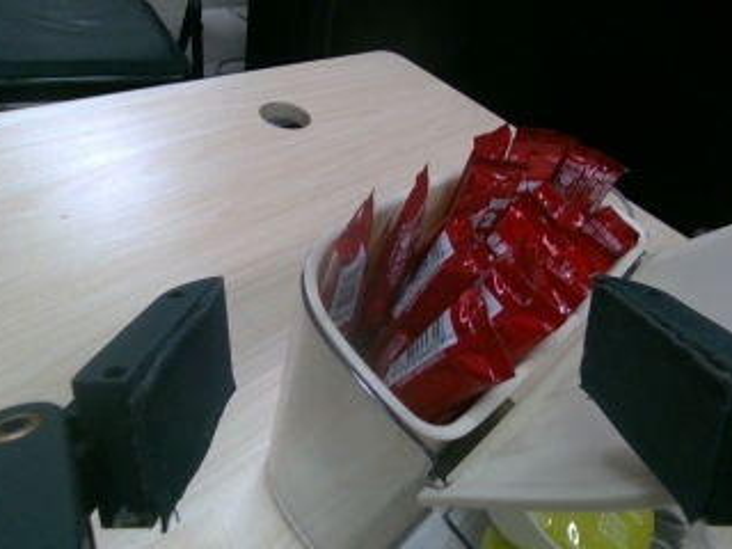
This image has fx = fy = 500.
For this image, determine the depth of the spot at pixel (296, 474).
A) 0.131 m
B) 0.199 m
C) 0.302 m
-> B
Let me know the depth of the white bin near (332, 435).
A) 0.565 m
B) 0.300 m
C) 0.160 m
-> C
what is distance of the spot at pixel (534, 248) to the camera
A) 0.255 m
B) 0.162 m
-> B
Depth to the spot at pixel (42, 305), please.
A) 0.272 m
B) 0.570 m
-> A
